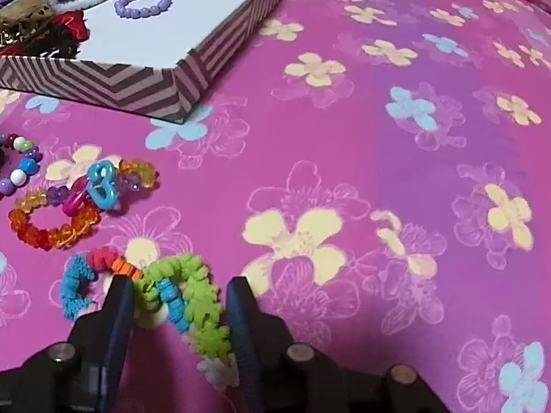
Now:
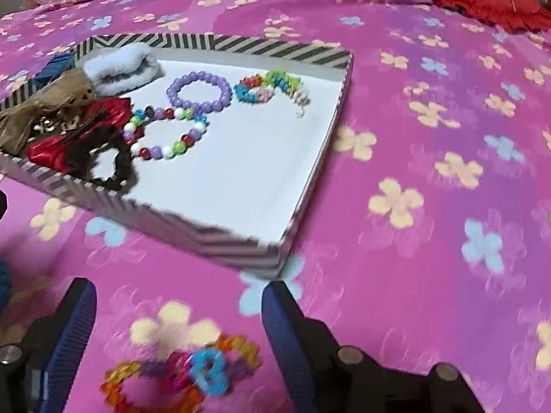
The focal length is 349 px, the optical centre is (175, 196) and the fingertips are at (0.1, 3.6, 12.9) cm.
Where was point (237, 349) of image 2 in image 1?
[134, 168]
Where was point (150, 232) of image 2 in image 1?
[77, 98]
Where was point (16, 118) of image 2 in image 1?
out of view
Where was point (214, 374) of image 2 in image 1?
[105, 185]
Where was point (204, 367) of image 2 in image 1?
[97, 178]
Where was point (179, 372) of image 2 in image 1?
[78, 194]
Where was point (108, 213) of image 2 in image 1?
[44, 88]
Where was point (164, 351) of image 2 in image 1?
[71, 182]
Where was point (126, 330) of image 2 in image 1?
[43, 171]
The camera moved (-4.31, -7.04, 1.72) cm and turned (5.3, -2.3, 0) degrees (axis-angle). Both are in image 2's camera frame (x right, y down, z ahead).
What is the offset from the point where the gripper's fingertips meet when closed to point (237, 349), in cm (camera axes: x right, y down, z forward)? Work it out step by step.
Match in image 1: (134, 168)
Lens distortion: too large to triangulate
Depth by eye ≈ 15.4 cm
Right of the camera ≈ 3.0 cm
Down from the camera ≈ 7.3 cm
Offset = (right, down, depth) - fingertips = (3.0, 7.3, 15.4) - (0.1, 3.6, 12.9) = (2.9, 3.7, 2.5) cm
Between the fingers? no
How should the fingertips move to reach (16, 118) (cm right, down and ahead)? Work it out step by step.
Match in image 1: out of view, so can't triangulate
Depth by eye ≈ 29.3 cm
Right of the camera ≈ -14.7 cm
Down from the camera ≈ -7.3 cm
Offset = (right, down, depth) - fingertips = (-14.7, -7.3, 29.3) - (0.1, 3.6, 12.9) = (-14.8, -10.9, 16.4) cm
Between the fingers? no
